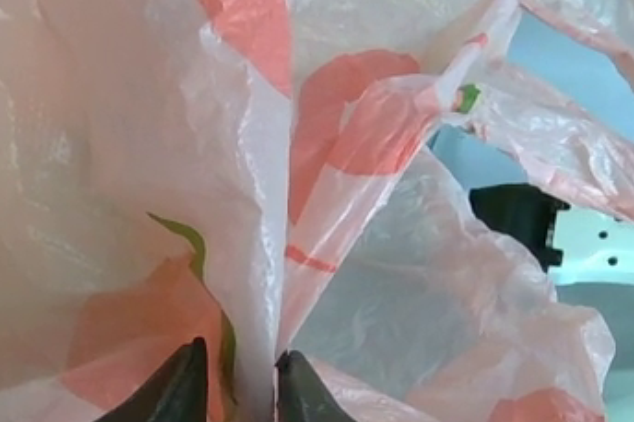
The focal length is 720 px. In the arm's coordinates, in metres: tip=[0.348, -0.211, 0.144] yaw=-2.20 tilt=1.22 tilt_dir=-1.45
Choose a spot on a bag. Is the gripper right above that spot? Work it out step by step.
Bag: at (54, 105)
Where the gripper would land: (240, 362)
Offset right in the image: about 0.007 m (measured in the arm's xy plane; from this camera angle, the point appears left of the landing spot)
Offset up in the image: about 0.053 m
Image right, in the arm's axes = (cos(yaw), sin(yaw)) = (cos(-2.20), sin(-2.20)) = (-0.589, -0.808)
Image up, in the arm's axes = (-sin(yaw), cos(yaw)) = (0.808, -0.589)
Move = offset right * image right + offset up * image up = 0.007 * (-0.589, -0.808) + 0.053 * (0.808, -0.589) = (0.039, -0.037) m
New position = tip + move = (0.348, -0.211) + (0.039, -0.037) = (0.387, -0.248) m
Distance to move = sqrt(0.039^2 + (-0.037)^2) = 0.054 m
Lined up (within 0.02 m)? 0.054 >= 0.02, so no
